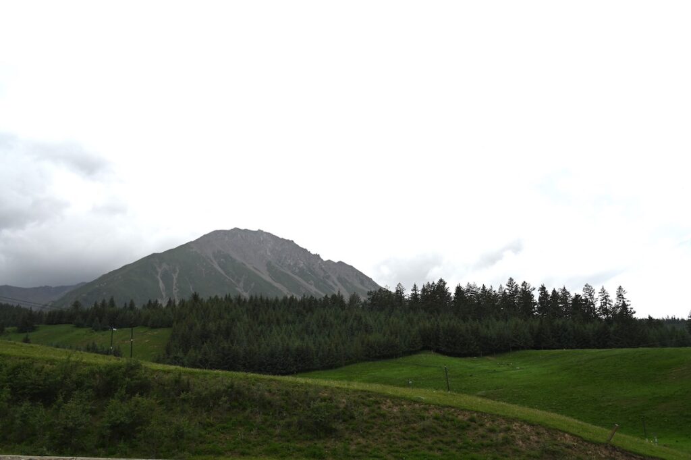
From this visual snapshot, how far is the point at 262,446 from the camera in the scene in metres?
27.0

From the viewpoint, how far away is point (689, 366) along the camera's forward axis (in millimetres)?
64938

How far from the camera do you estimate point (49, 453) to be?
930 inches

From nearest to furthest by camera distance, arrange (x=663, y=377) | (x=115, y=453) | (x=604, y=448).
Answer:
(x=115, y=453)
(x=604, y=448)
(x=663, y=377)

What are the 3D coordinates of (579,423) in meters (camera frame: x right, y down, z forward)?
(21.40, 17.61, 35.81)

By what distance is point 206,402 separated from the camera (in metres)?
31.4

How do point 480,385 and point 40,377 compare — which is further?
point 480,385

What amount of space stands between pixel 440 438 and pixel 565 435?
1006 centimetres

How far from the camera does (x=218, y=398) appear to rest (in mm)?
31875

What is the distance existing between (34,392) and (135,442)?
36.7ft

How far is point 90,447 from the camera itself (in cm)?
2420

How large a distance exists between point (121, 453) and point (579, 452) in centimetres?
3082

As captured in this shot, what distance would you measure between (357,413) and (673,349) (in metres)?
78.1

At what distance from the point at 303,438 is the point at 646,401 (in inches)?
2192

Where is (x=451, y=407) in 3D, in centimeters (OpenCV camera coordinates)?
(902, 1506, 3331)

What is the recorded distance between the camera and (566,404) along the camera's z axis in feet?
200

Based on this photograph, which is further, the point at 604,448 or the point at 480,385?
the point at 480,385

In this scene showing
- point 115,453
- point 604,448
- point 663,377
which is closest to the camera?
point 115,453

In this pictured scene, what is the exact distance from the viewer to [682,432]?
46.9 metres

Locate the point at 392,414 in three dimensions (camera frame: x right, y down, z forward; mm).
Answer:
(3803, 14939, 31828)

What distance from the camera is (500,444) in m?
28.1

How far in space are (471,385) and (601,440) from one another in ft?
157

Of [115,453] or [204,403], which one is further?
[204,403]
